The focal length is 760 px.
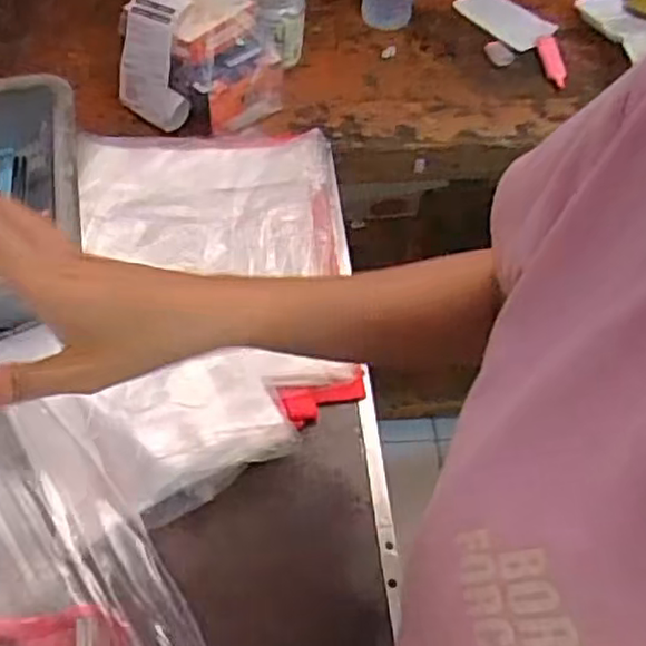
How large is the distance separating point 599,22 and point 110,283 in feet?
3.045

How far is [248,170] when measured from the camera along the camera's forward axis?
2.670 ft

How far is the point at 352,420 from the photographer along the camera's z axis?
666 millimetres

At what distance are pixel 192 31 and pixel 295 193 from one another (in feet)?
0.736

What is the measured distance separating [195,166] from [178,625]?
22.64 inches

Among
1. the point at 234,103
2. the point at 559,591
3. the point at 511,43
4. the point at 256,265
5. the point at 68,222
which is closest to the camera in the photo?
the point at 559,591

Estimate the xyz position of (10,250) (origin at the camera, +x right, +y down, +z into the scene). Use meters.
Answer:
(-0.137, -0.032, 0.321)

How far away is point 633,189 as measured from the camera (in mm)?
267

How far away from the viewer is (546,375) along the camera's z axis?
0.287 meters

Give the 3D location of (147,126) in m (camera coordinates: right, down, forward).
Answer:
(-0.219, -0.245, 0.921)

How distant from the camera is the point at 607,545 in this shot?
0.249 metres

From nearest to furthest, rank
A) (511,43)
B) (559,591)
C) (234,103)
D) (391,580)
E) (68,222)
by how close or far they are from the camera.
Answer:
(559,591)
(391,580)
(68,222)
(234,103)
(511,43)

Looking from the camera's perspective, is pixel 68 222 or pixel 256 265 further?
pixel 256 265

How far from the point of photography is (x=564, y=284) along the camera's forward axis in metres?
0.291

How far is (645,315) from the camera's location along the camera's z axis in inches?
10.05

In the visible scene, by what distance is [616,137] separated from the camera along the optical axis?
27.5 centimetres

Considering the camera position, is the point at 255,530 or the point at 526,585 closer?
the point at 526,585

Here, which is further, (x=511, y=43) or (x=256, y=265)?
(x=511, y=43)

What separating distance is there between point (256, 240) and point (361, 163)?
0.795 feet

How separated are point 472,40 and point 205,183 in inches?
17.72

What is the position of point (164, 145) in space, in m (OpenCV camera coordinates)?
(-0.179, -0.200, 0.832)

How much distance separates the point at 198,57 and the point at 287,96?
119 mm

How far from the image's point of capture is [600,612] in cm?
24.6
